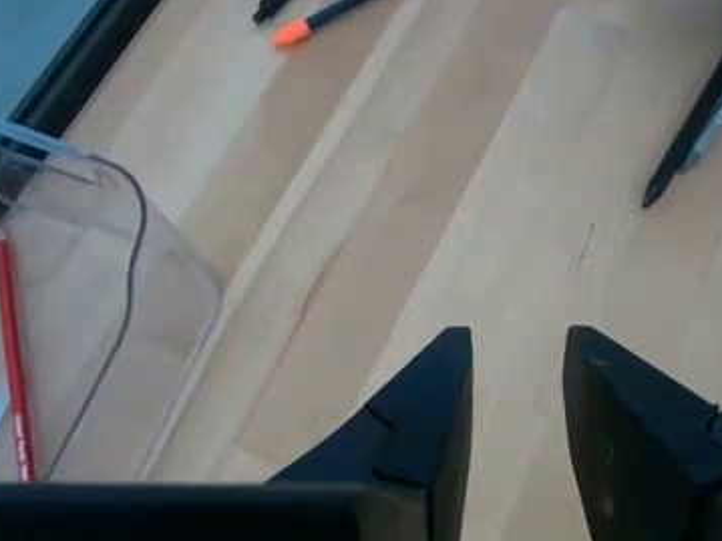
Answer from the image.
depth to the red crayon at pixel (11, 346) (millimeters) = 383
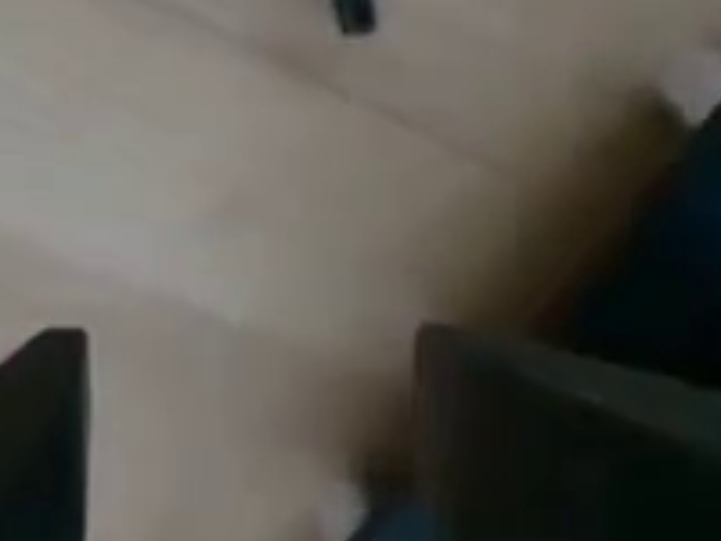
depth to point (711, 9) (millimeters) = 192
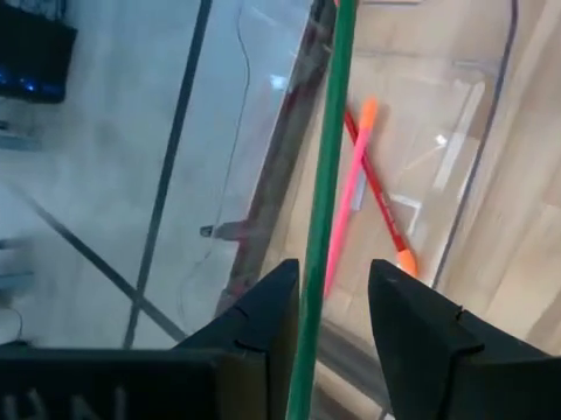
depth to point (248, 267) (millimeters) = 375
